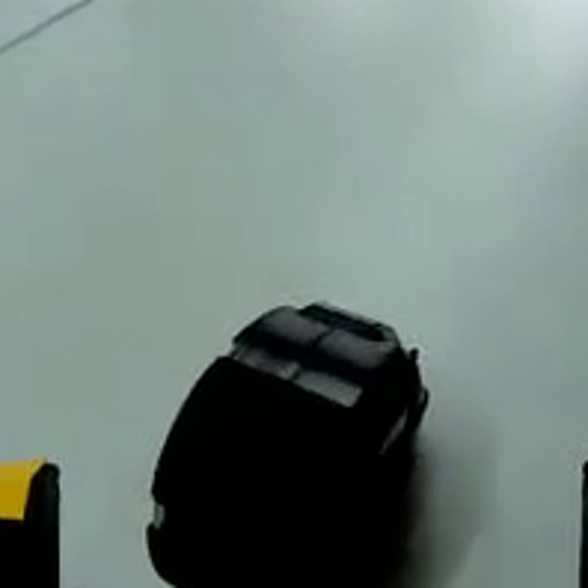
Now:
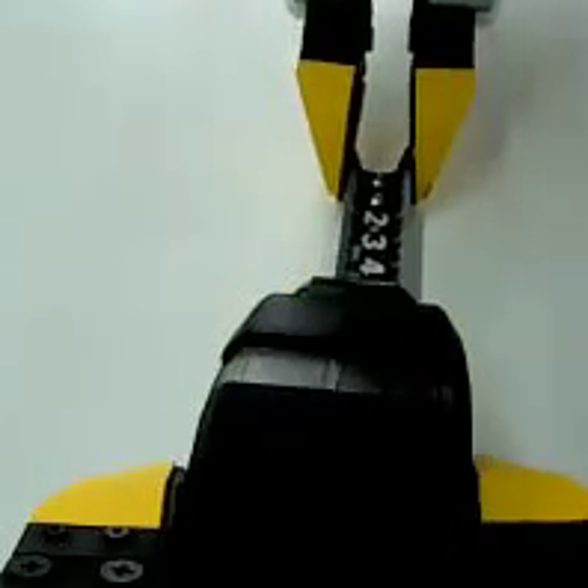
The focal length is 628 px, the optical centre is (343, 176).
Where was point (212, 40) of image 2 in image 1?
[372, 79]
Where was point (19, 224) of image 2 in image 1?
[169, 192]
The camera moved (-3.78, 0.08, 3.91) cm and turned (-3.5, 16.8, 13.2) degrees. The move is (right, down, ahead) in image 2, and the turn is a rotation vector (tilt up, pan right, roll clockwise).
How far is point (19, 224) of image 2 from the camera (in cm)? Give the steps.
Same point in image 1: (169, 192)
Lens distortion: too large to triangulate
Depth ≈ 22.9 cm
